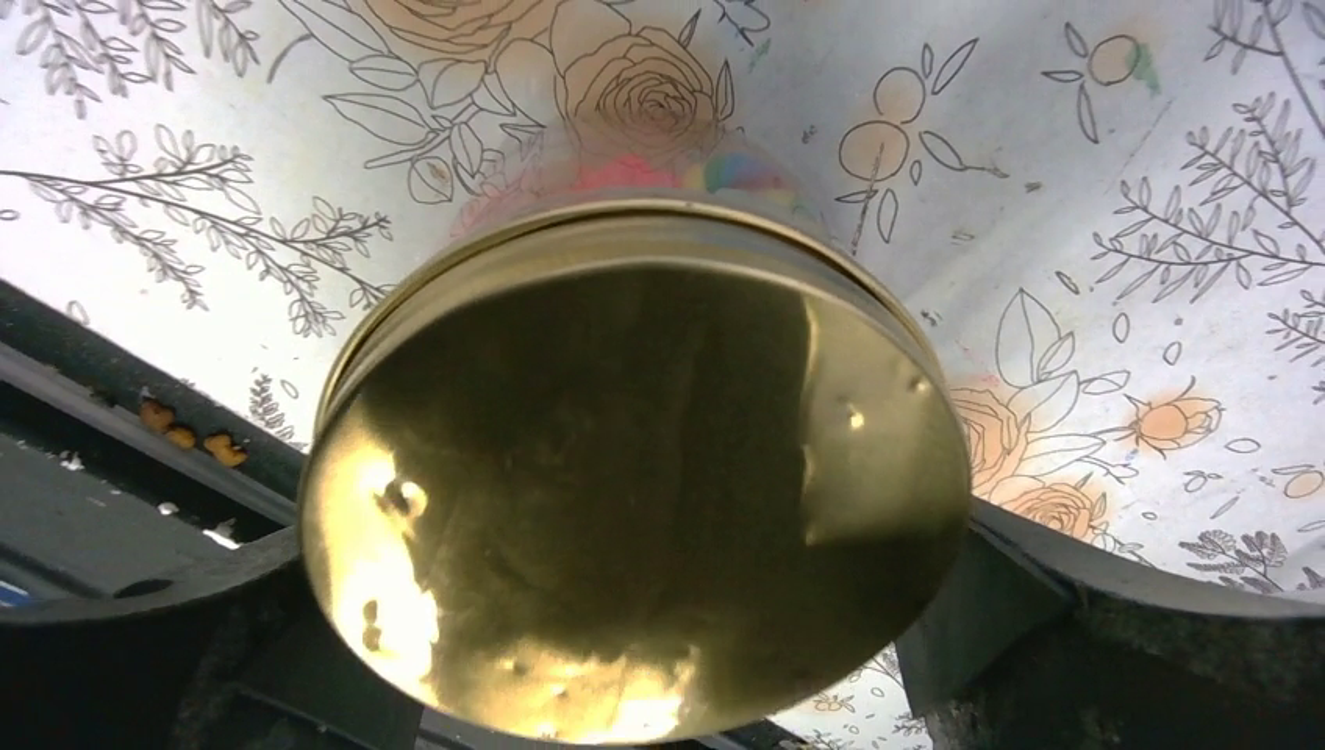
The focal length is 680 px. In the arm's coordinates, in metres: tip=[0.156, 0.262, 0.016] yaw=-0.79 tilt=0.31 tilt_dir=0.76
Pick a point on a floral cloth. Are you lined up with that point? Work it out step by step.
Floral cloth: pixel (1050, 152)
Spot straight below the gripper: (665, 465)
Gap right in the image: about 0.073 m
Gap up in the image: about 0.065 m
Image right, in the arm's axes = (cos(yaw), sin(yaw)) = (cos(-0.79), sin(-0.79)) = (0.704, -0.710)
Image up, in the arm's axes = (-sin(yaw), cos(yaw)) = (0.710, 0.704)
Move = gap right * image right + gap up * image up = 0.073 * (0.704, -0.710) + 0.065 * (0.710, 0.704) = (0.098, -0.006) m
Target = tip + move = (0.156, 0.262) + (0.098, -0.006) = (0.254, 0.256) m
Distance to move = sqrt(0.098^2 + (-0.006)^2) = 0.098 m
Lined up (within 0.02 m)? 0.098 >= 0.02, so no
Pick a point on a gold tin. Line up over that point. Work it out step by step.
Gold tin: pixel (636, 488)
Spot straight below the gripper: (665, 465)
Gap right in the image: about -0.002 m
Gap up in the image: about 0.045 m (measured parallel to the ground, though from here the point appears below the landing spot)
Image right, in the arm's axes = (cos(yaw), sin(yaw)) = (cos(-0.79), sin(-0.79)) = (0.704, -0.710)
Image up, in the arm's axes = (-sin(yaw), cos(yaw)) = (0.710, 0.704)
Move = gap right * image right + gap up * image up = -0.002 * (0.704, -0.710) + 0.045 * (0.710, 0.704) = (0.031, 0.033) m
Target = tip + move = (0.156, 0.262) + (0.031, 0.033) = (0.187, 0.295) m
Distance to move = sqrt(0.031^2 + 0.033^2) = 0.045 m
Lined up to begin with (within 0.02 m)? 0.045 >= 0.02, so no
